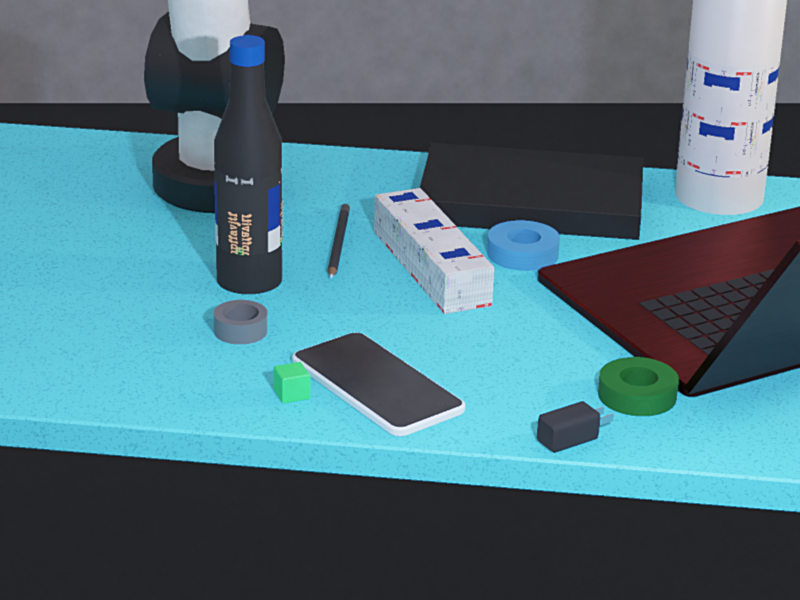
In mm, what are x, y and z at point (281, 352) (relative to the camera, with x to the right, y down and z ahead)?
(-102, 45, 1812)

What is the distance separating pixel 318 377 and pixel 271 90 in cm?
39.5

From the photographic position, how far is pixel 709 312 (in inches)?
73.50

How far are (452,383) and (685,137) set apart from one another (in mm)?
442

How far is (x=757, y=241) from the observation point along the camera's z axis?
1997 mm

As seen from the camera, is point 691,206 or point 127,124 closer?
point 691,206

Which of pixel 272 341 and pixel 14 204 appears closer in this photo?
pixel 272 341

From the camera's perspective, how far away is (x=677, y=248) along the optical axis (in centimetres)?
198.0

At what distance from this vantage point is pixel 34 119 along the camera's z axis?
4.610 meters

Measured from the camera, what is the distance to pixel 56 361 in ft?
5.868

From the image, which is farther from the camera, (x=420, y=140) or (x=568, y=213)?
(x=420, y=140)

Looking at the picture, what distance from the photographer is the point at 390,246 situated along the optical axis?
198.2 cm

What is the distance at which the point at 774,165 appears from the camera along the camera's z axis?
4490 mm

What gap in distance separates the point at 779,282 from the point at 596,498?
1755 millimetres

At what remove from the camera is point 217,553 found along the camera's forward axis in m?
3.182

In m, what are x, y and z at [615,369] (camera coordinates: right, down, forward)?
(0.180, 0.058, 1.761)

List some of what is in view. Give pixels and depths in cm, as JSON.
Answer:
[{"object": "phone", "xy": [379, 384], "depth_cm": 175.1}]

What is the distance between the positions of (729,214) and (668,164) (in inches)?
95.56
